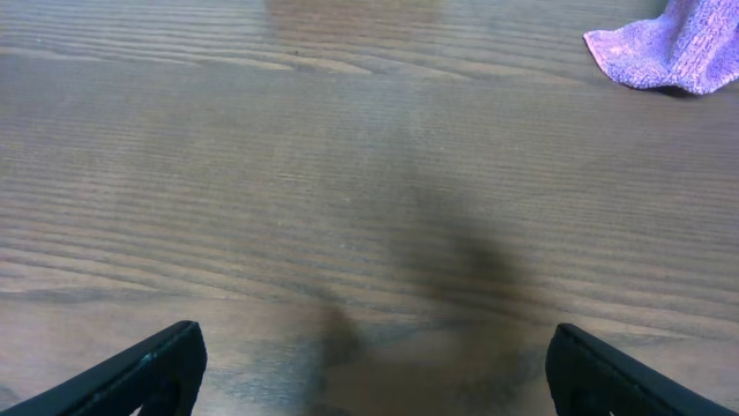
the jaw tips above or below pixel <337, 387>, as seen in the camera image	above
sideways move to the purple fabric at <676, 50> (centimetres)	21.3 to the right
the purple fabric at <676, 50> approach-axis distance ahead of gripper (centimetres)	21.2
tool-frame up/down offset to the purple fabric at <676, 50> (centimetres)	5.7 up
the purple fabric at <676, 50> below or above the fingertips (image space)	above
